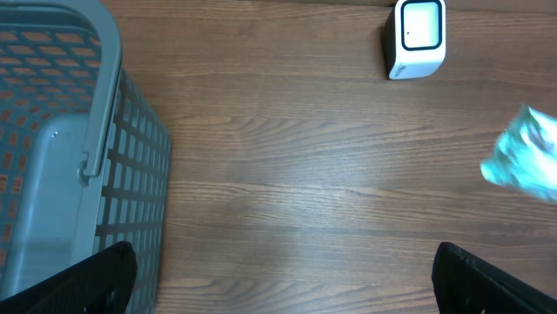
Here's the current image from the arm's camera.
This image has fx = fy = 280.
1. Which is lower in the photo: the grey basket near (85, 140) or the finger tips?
The finger tips.
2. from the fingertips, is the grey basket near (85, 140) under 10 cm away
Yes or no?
No.
